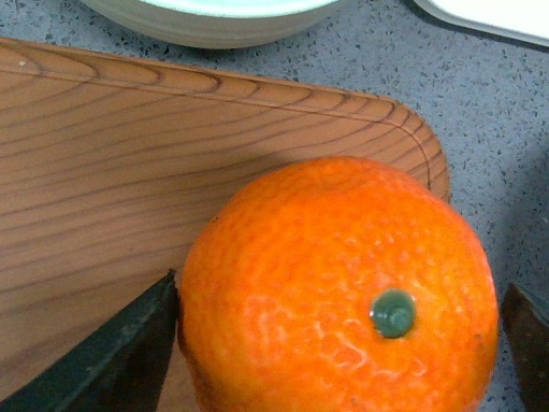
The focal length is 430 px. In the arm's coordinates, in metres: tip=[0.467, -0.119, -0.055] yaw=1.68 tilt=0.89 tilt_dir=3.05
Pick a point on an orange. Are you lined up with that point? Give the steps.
Orange: at (302, 381)
Spot straight below the gripper: (339, 294)
Gap right in the image ≈ -0.015 m
Gap up in the image ≈ -0.018 m
Image right, in the arm's axes = (cos(yaw), sin(yaw)) = (cos(1.68), sin(1.68)) = (-0.109, 0.994)
Image up, in the arm's axes = (-sin(yaw), cos(yaw)) = (-0.994, -0.109)
Move = gap right × image right + gap up × image up = -0.015 × (-0.109, 0.994) + (-0.018) × (-0.994, -0.109) = (0.020, -0.013) m
Goal = tip + move = (0.467, -0.119) + (0.020, -0.013) = (0.487, -0.132) m
Distance to move = √(0.020² + (-0.013)²) = 0.024 m
Lined up (within 0.02 m)? 0.024 ≥ 0.02, so no
